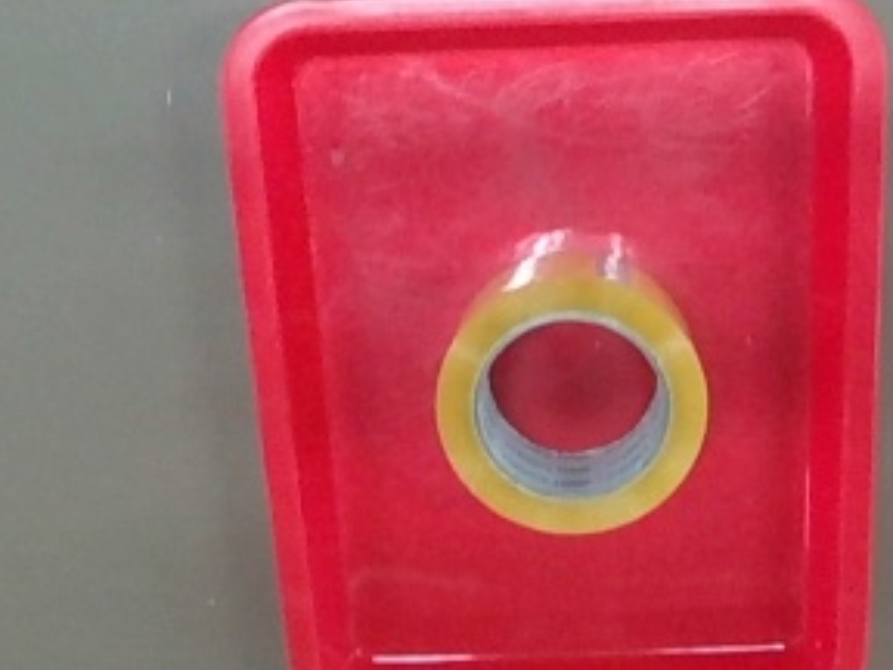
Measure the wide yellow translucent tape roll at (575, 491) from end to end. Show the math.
True span ≈ 11.6 cm
Edges: (477, 300), (672, 496)
Apparent span = √((672 - 477)² + (496 - 300)²) = 276 px
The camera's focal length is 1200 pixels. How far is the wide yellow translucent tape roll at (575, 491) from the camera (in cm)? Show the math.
Depth = focal length · true span / apparent span = 1200 · 11.6 / 276 = 50.4 cm
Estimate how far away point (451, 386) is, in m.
0.494
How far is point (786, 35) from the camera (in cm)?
49.3
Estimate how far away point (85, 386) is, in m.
0.547
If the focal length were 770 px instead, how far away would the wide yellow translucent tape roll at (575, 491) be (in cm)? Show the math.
Depth = focal length · true span / apparent span = 770 · 11.6 / 276 = 32.4 cm
